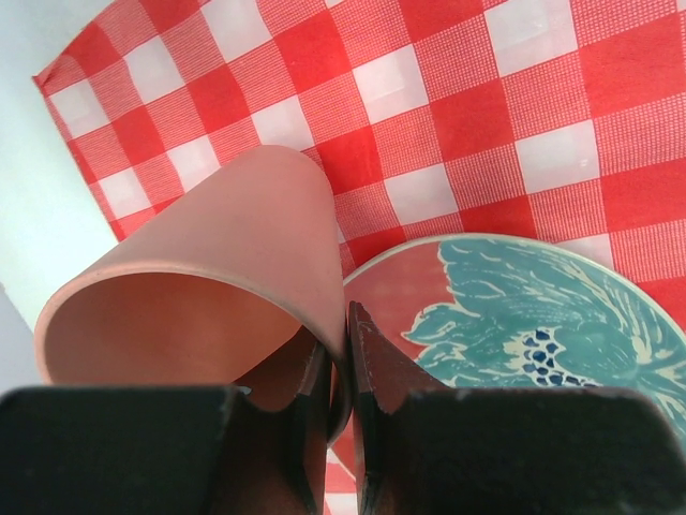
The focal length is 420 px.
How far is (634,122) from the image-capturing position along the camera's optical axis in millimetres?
175

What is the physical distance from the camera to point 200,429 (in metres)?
0.032

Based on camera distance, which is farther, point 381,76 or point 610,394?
point 381,76

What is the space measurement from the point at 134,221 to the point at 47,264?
12.0 centimetres

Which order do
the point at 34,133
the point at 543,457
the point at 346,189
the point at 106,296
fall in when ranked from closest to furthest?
the point at 543,457 < the point at 106,296 < the point at 346,189 < the point at 34,133

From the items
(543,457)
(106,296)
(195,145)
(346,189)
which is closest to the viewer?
(543,457)

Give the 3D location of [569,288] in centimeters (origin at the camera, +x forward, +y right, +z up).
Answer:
(20.3, 10.9, -1.2)

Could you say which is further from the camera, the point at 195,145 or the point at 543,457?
the point at 195,145

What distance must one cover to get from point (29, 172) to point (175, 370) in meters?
0.255

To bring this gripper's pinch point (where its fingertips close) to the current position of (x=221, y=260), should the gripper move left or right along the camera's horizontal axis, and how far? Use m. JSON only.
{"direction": "left", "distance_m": 0.027}

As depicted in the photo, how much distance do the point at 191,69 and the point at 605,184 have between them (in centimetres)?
22.1

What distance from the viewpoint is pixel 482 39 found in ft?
0.599

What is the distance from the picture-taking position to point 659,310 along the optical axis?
185 millimetres

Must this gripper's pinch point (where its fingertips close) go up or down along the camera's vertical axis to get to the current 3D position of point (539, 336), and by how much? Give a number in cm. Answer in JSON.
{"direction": "down", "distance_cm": 2.1}

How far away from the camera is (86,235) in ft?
1.036

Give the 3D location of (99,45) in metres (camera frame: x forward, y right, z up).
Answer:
(0.244, -0.145, 0.128)

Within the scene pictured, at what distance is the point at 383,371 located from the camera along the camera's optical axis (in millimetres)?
86

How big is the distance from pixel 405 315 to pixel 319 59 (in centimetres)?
14.5

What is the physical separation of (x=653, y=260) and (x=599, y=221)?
3.1 centimetres

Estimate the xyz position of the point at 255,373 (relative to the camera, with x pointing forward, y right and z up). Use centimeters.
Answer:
(8.5, -1.8, -2.2)

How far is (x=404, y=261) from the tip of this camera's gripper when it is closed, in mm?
79

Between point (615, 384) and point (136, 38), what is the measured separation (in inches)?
12.74

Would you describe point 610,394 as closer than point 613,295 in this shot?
Yes

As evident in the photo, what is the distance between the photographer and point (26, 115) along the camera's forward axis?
0.942ft

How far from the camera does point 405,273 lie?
0.737 ft

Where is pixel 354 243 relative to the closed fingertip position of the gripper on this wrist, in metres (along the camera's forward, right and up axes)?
(0.093, 0.007, 0.029)

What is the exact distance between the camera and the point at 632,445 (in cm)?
3.1
